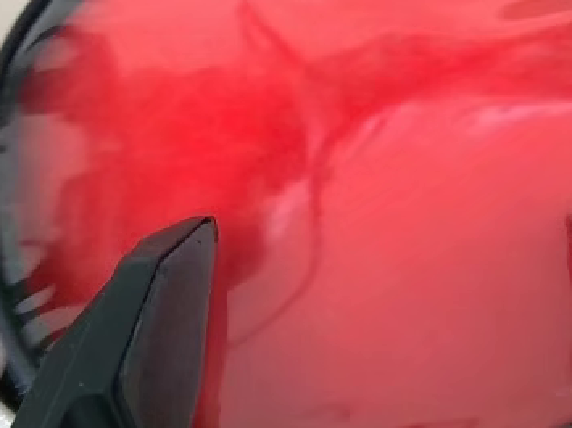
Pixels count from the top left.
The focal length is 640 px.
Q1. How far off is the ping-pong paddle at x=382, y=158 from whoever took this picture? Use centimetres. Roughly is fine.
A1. ~14 cm

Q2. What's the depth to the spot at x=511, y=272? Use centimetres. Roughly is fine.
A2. ~12 cm

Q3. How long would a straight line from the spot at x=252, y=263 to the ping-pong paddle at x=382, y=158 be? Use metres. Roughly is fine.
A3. ~0.04 m

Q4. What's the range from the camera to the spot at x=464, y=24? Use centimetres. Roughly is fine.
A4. ~15 cm

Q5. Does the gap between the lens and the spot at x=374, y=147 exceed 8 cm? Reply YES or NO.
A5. YES

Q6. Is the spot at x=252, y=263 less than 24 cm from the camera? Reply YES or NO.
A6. YES

